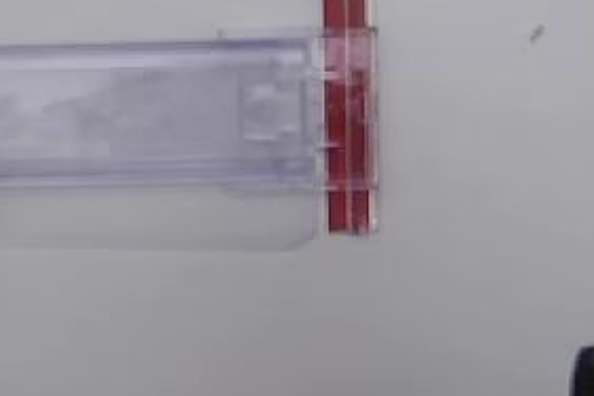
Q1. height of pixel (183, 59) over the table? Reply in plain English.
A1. Its height is 0.0 centimeters.

